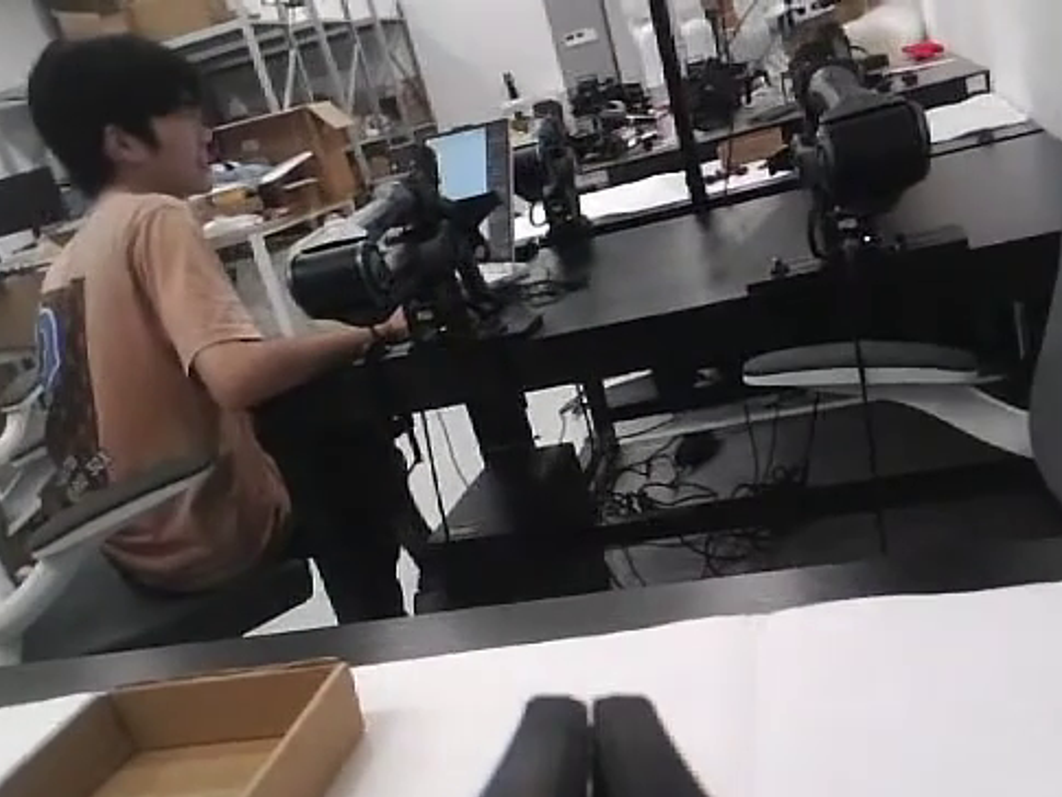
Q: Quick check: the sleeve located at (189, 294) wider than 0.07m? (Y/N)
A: Y.
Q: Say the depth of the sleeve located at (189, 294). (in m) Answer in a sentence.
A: The camera is separated from the sleeve located at (189, 294) by 1.54m.
